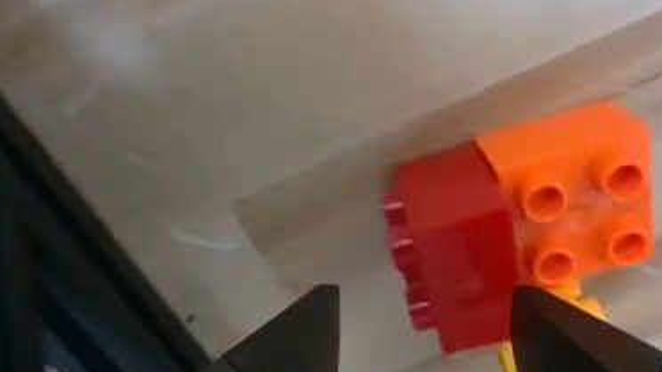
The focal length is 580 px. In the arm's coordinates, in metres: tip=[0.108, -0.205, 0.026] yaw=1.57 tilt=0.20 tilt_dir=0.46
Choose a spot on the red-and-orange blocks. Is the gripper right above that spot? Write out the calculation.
Red-and-orange blocks: at (522, 242)
Going straight down, the gripper lands at: (420, 274)
Gap right in the image ≈ 0.022 m
Gap up in the image ≈ 0.003 m
Image right, in the arm's axes = (cos(yaw), sin(yaw)) = (cos(1.57), sin(1.57)) = (0.001, 1.000)
Image up, in the arm's axes = (-sin(yaw), cos(yaw)) = (-1.000, 0.001)
Move = gap right · image right + gap up · image up = 0.022 · (0.001, 1.000) + 0.003 · (-1.000, 0.001) = (-0.003, 0.022) m
Target = tip + move = (0.108, -0.205) + (-0.003, 0.022) = (0.105, -0.183) m
Distance to move = √((-0.003)² + 0.022²) = 0.022 m
Lined up (within 0.02 m)? 0.022 ≥ 0.02, so no
